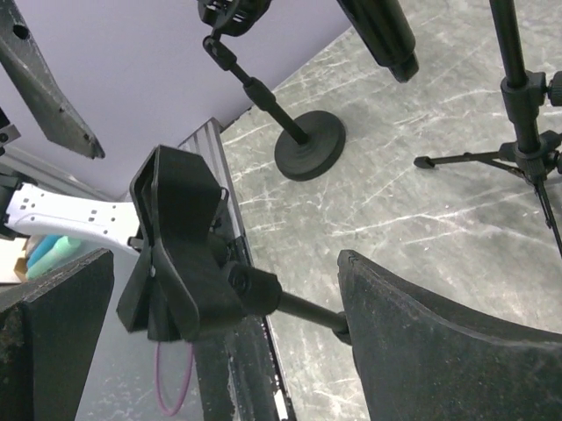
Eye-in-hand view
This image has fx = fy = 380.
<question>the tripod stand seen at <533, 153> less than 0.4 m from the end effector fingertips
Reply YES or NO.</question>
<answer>YES</answer>
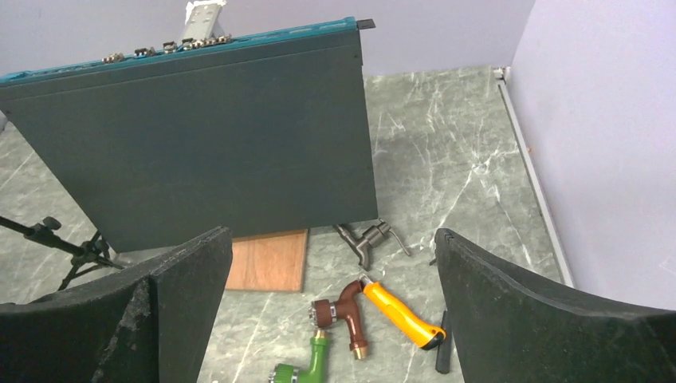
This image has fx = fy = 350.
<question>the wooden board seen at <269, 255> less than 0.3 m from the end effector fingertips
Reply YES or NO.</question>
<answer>NO</answer>
